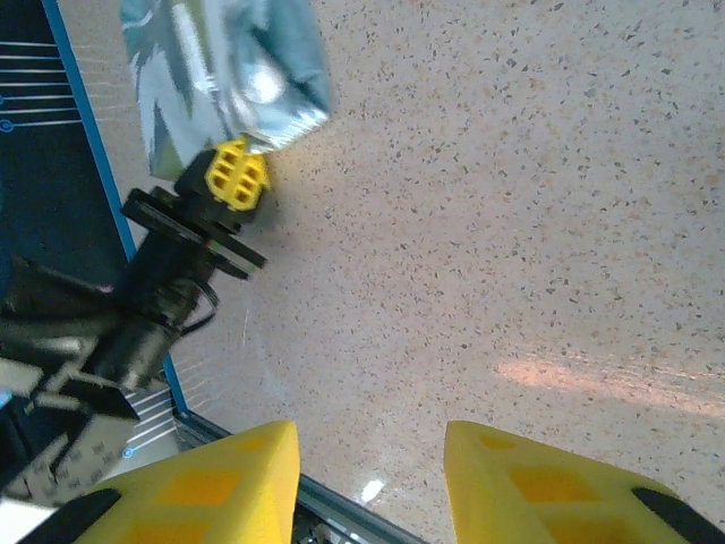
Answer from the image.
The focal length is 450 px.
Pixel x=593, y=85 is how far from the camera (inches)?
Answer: Approx. 7.4in.
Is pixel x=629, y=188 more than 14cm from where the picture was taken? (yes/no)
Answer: Yes.
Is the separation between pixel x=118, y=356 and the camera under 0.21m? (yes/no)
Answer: No.
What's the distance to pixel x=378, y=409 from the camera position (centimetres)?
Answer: Approx. 36.0cm.
